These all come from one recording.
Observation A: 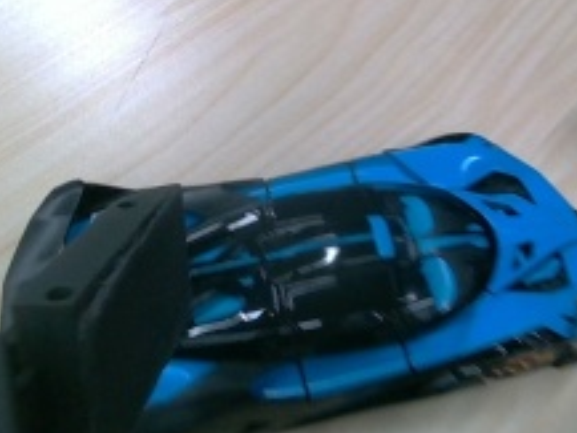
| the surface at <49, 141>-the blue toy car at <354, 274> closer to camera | The blue toy car at <354, 274>. |
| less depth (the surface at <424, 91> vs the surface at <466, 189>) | The surface at <466, 189>. |
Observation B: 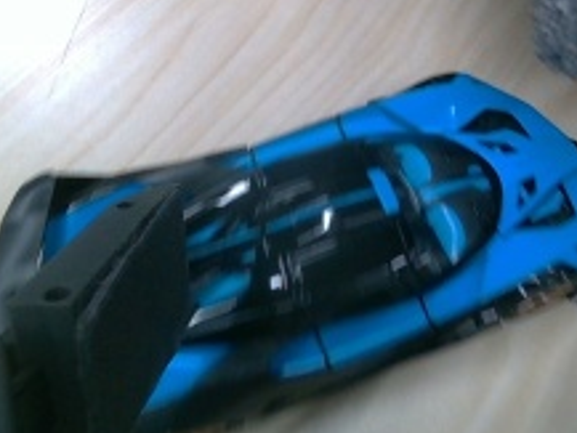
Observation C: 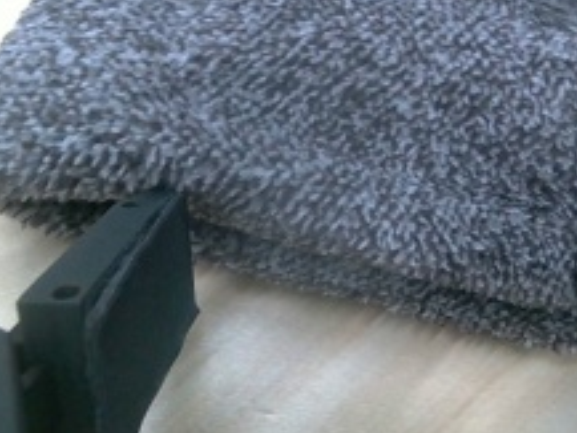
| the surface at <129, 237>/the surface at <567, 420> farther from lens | The surface at <567, 420>. |
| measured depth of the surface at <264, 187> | 0.09 metres. |
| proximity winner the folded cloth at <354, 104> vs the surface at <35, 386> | The surface at <35, 386>. |
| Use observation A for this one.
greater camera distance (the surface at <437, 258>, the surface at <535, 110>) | The surface at <535, 110>. |
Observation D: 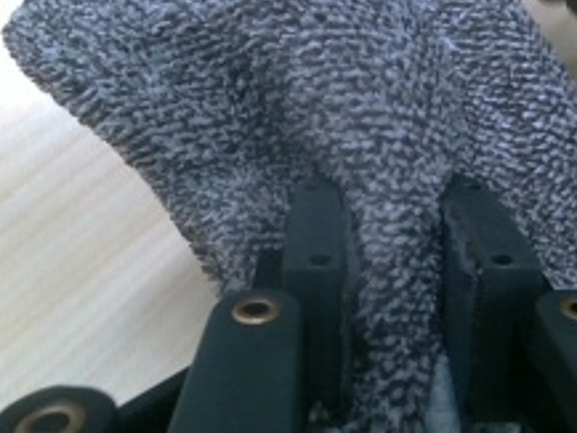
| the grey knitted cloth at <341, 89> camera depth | 0.09 metres. |
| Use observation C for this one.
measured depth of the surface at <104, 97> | 0.10 metres. |
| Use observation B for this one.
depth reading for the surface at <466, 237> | 0.13 metres. |
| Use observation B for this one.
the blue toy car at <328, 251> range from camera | 0.13 metres. |
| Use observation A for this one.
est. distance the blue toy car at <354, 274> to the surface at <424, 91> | 0.10 metres. |
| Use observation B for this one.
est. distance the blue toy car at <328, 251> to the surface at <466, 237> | 0.03 metres. |
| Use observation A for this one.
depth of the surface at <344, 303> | 0.14 metres. |
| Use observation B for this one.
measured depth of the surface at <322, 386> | 0.13 metres. |
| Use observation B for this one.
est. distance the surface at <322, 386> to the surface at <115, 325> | 0.07 metres. |
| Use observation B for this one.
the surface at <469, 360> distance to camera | 0.14 metres. |
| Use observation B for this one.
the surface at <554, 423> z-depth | 0.14 metres. |
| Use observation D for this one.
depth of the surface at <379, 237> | 0.09 metres. |
